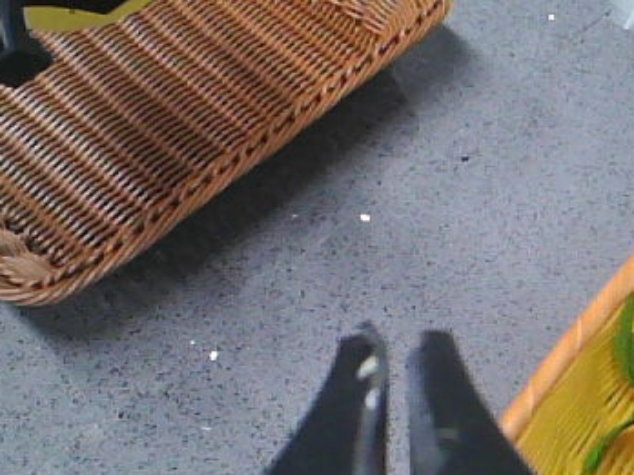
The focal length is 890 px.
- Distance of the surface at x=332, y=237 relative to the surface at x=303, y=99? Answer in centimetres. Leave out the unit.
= 8.7
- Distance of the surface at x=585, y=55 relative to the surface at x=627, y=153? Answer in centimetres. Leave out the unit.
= 9.1
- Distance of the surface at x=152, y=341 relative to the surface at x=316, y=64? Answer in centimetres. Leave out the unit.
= 21.5
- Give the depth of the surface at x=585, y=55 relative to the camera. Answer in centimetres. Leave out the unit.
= 63.7
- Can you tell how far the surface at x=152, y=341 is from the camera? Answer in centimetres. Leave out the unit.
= 50.4
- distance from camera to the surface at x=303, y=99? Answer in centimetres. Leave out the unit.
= 51.5
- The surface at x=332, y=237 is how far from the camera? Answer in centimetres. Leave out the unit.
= 54.4
